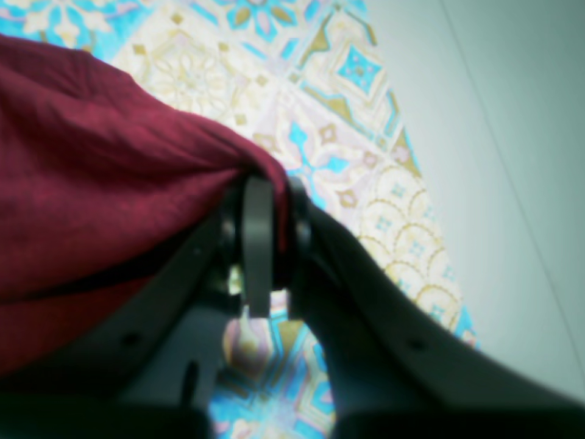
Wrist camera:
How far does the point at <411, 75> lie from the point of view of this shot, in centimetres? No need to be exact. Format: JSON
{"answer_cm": 26}
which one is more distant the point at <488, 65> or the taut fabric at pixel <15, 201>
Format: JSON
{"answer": "point at <488, 65>"}
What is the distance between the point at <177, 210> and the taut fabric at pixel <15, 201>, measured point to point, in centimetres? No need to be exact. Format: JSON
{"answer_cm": 7}
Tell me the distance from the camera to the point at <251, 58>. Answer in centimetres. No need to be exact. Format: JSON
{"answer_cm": 22}
